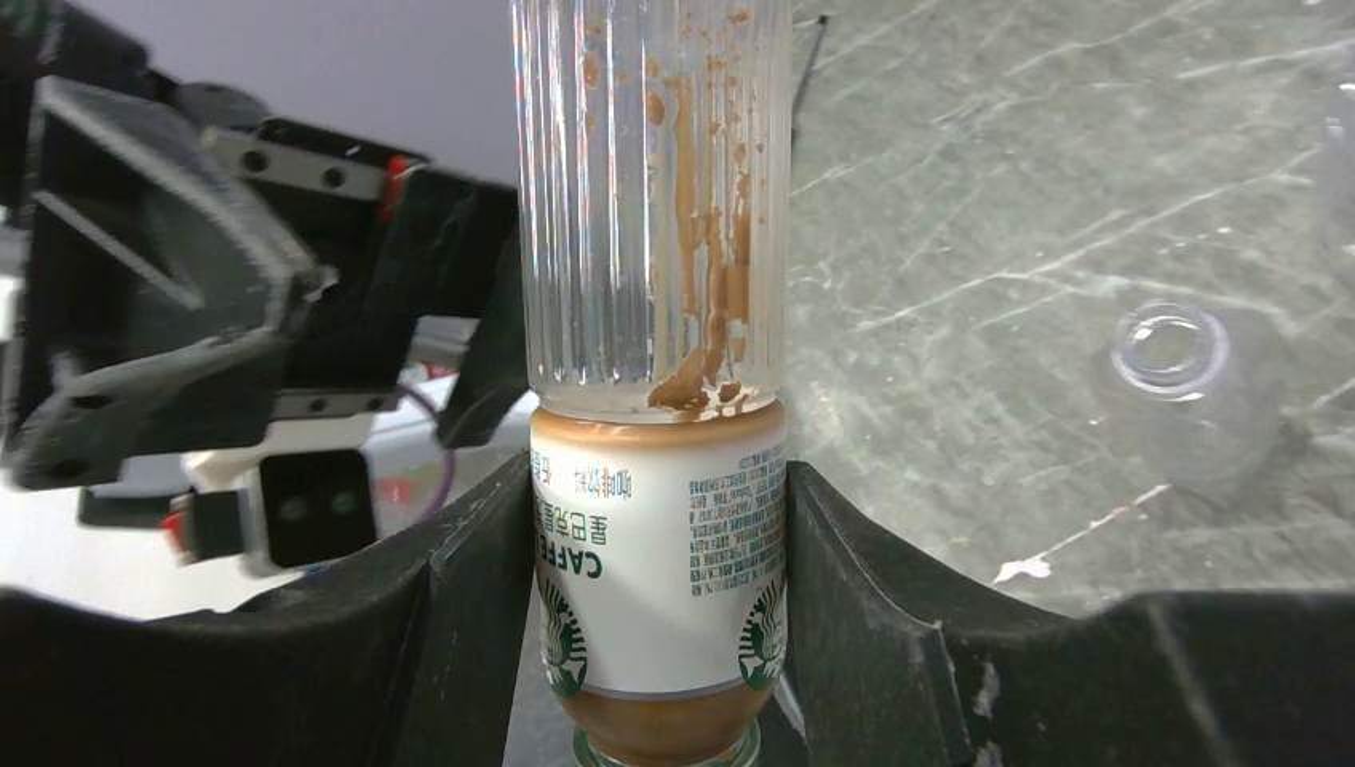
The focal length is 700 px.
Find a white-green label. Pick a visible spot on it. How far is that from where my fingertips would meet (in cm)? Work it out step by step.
Where the fingertips would meet: pixel (663, 467), depth: about 14.9 cm
White-green label: pixel (660, 518), depth: about 11.1 cm
Ahead = object depth - fingertip depth = 11.1 - 14.9 = -3.8 cm
Right of the fingertips: about 0.1 cm
Down from the fingertips: about 0.4 cm
Total distance = sqrt(ahead^2 + right^2 + down^2) = sqrt((-3.8)^2 + 0.1^2 + 0.4^2) = 3.8 cm
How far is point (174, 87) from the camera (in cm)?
23.4
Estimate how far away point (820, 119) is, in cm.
57.3
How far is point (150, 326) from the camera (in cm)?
15.0
